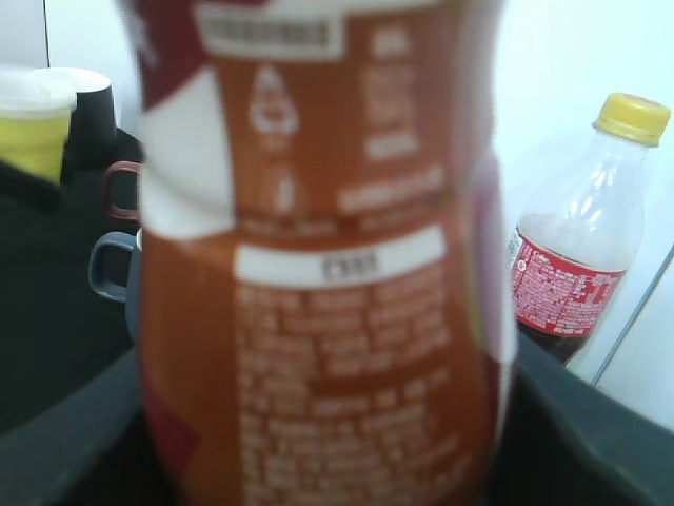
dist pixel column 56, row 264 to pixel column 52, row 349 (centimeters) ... 9.0
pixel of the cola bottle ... column 575, row 263
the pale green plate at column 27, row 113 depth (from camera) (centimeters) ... pale green plate not visible
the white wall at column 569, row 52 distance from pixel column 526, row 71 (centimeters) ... 2.9
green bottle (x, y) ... not visible
